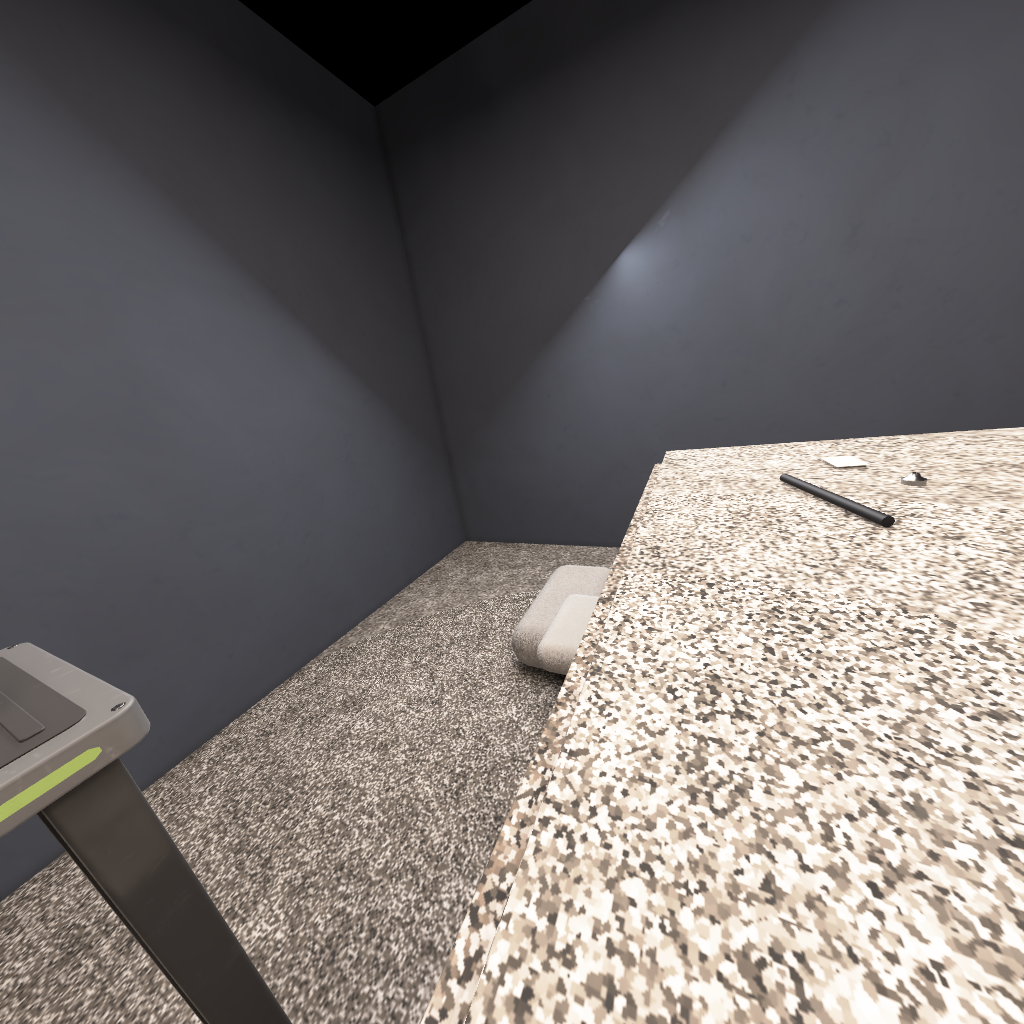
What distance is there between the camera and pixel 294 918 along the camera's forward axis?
0.820 metres

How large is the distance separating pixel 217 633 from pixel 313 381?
111.8 centimetres

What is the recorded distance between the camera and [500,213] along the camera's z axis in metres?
1.950

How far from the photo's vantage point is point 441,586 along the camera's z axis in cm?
219.2

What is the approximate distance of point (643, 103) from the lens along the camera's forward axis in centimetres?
157.2

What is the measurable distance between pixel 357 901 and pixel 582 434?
203.1 cm

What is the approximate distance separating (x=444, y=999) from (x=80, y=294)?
1.728 metres

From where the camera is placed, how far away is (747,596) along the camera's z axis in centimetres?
39.2

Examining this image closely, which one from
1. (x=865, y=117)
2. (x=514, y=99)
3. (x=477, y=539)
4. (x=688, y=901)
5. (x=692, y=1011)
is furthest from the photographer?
(x=477, y=539)

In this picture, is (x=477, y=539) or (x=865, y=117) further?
(x=477, y=539)

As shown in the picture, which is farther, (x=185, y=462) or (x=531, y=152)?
(x=531, y=152)

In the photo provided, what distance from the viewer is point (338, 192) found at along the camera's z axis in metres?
1.829

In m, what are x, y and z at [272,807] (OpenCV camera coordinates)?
(-0.691, 0.852, 1.069)

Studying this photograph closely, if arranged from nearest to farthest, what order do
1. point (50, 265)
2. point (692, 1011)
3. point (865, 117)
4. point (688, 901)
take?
point (692, 1011), point (688, 901), point (50, 265), point (865, 117)

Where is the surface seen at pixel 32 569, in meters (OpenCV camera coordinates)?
(-1.279, 0.153, 0.989)

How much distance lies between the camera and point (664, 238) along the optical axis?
169.8 centimetres

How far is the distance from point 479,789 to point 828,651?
1.033 m

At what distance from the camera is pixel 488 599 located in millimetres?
1971

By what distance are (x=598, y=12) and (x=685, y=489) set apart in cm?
216.8

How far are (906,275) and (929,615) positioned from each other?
1.879 m

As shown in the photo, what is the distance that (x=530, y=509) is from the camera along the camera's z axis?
8.179 ft

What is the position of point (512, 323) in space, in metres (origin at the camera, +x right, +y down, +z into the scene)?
(0.003, -1.078, 2.120)

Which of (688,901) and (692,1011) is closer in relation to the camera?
(692,1011)
